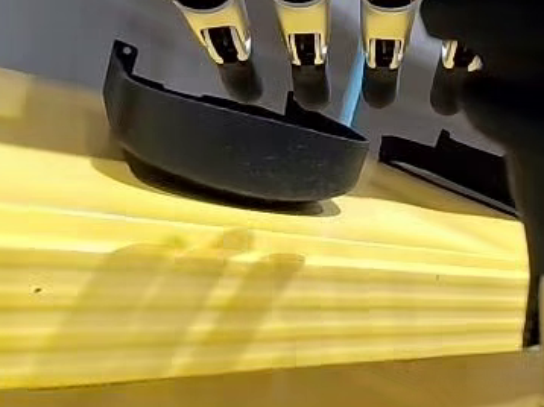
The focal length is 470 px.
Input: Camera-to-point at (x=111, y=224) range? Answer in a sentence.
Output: It's about 11.9 cm away.
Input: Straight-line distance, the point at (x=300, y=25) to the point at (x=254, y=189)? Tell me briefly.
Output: Roughly 6.4 cm in a straight line.
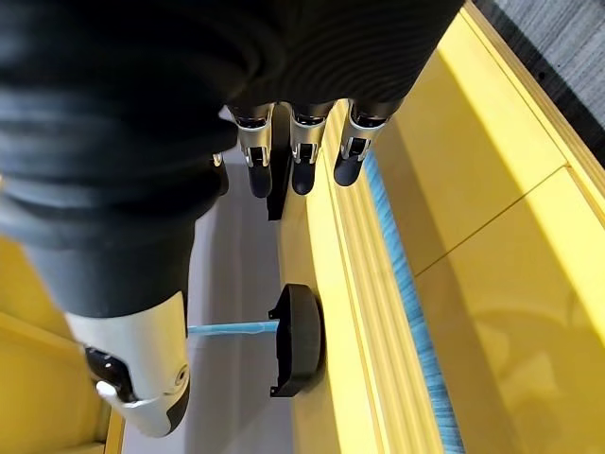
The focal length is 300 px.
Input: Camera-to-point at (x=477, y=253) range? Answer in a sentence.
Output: It's about 56.9 cm away.
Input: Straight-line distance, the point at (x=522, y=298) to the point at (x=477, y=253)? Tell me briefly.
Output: Roughly 11.5 cm in a straight line.
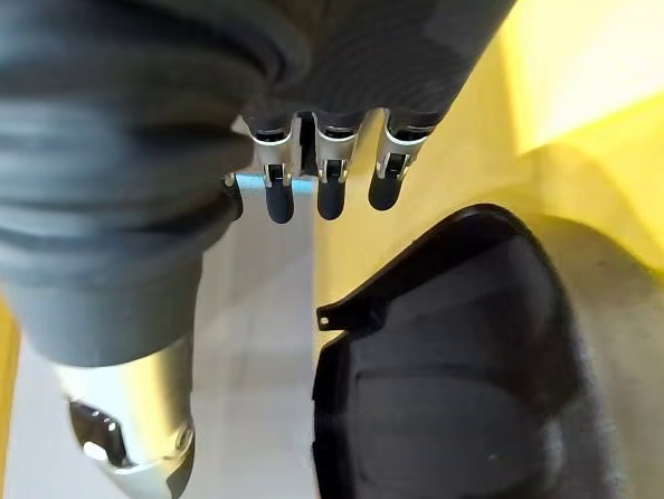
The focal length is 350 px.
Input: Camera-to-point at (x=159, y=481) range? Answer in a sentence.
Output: It's about 8.2 cm away.
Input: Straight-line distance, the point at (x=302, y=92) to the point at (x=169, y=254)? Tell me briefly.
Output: Roughly 4.6 cm in a straight line.
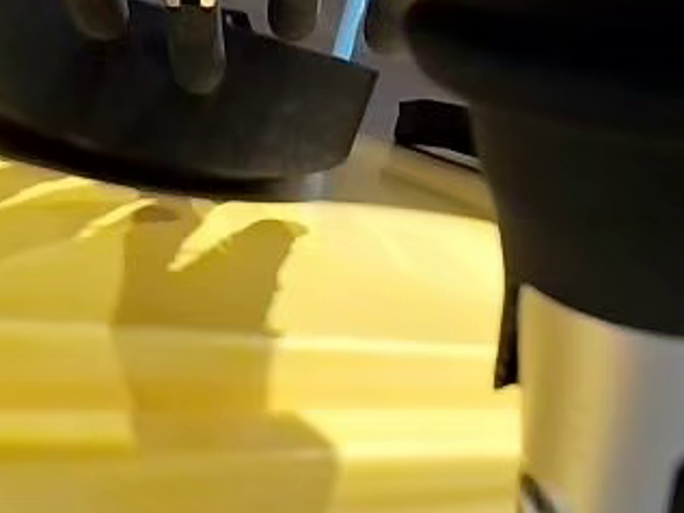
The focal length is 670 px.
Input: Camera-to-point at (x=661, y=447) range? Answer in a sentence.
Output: It's about 7.4 cm away.
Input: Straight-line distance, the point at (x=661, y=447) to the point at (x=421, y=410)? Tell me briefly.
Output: Roughly 5.9 cm in a straight line.
